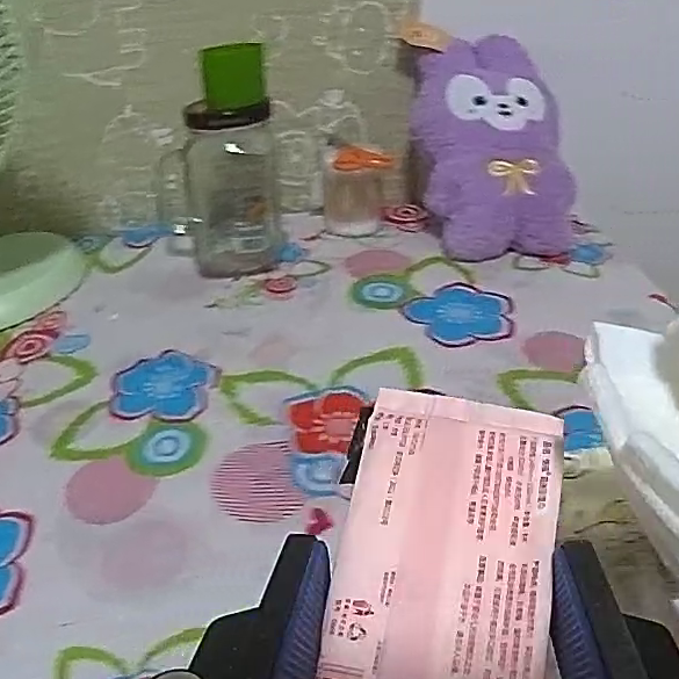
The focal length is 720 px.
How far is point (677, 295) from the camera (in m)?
0.88
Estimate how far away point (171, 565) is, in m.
0.32
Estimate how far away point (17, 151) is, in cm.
59.8
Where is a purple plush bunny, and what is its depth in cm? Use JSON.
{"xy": [485, 117], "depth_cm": 59.5}
